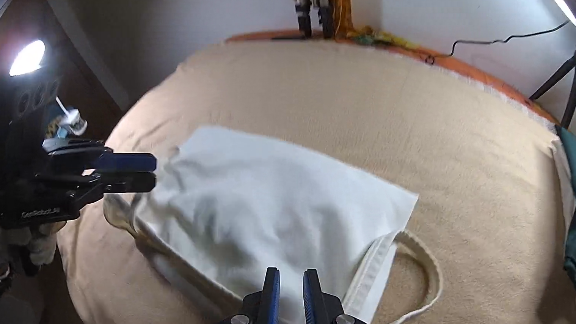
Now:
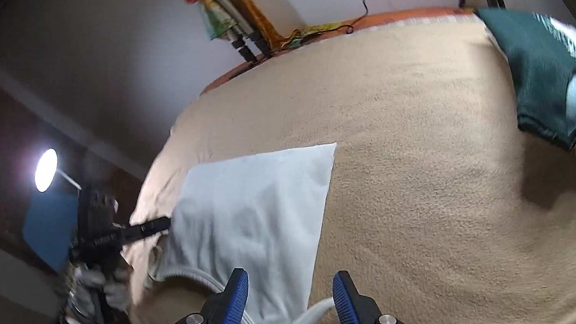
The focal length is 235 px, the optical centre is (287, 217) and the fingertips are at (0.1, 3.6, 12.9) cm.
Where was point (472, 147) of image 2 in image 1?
[520, 256]
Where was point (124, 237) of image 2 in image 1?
[85, 188]
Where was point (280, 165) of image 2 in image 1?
[350, 185]
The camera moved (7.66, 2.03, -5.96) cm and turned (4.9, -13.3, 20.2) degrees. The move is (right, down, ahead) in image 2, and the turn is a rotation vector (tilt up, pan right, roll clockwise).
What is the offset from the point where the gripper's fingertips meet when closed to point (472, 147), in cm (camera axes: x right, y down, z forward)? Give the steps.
In image 1: (520, 256)
Lens distortion: too large to triangulate
Estimated depth ≈ 13.1 cm
Right of the camera ≈ 14.1 cm
Down from the camera ≈ -5.4 cm
From the fingertips = (right, down, depth) − fingertips = (14.1, -5.4, 13.1) − (0.1, 3.6, 12.9) = (14.0, -9.0, 0.2) cm
Would the fingertips close on that exact spot? no
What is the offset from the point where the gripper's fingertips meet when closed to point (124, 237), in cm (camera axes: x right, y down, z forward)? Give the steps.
In image 1: (85, 188)
Lens distortion: too large to triangulate
Estimated depth ≈ 25.7 cm
Right of the camera ≈ -21.6 cm
Down from the camera ≈ 2.7 cm
From the fingertips = (right, down, depth) − fingertips = (-21.6, 2.7, 25.7) − (0.1, 3.6, 12.9) = (-21.7, -0.9, 12.8) cm
Would the fingertips close on that exact spot? no
